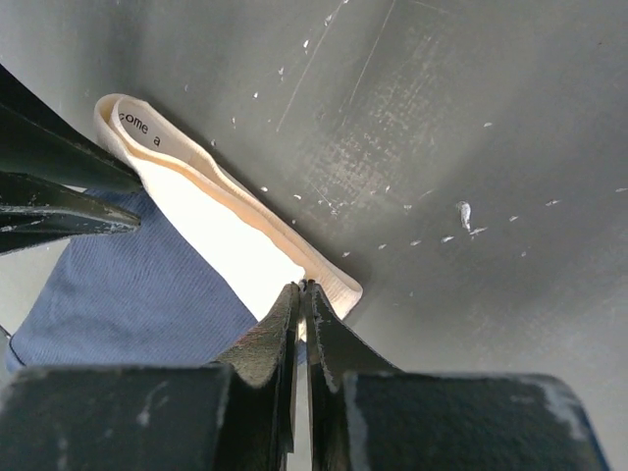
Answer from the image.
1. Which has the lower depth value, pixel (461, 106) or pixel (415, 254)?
pixel (461, 106)
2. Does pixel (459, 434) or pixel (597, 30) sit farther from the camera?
pixel (597, 30)
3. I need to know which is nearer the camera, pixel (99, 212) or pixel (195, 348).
pixel (99, 212)
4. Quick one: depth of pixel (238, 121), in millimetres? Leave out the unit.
158
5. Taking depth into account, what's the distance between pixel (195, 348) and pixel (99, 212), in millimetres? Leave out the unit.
88
